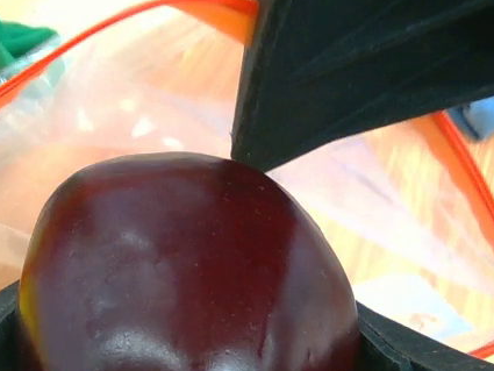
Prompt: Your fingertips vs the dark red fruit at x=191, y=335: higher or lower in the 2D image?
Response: higher

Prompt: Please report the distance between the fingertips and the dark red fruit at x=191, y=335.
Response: 0.077 m

